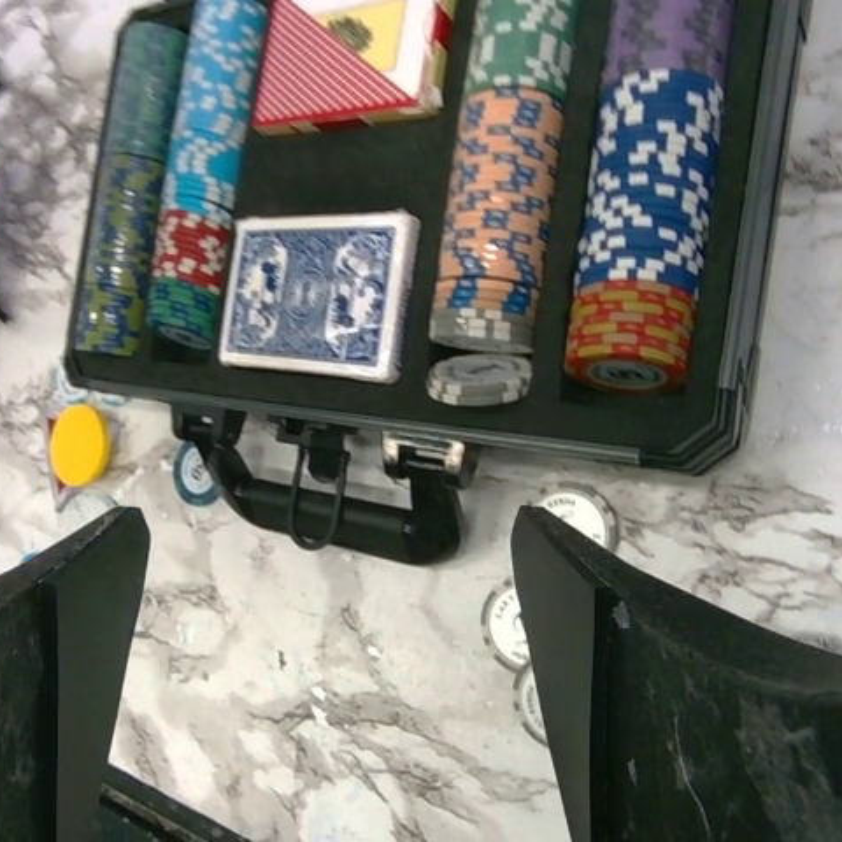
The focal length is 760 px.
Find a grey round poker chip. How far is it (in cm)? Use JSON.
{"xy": [506, 641], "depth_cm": 31.7}
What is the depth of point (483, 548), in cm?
32.9
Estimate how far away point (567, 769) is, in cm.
11.4
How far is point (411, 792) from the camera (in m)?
0.336
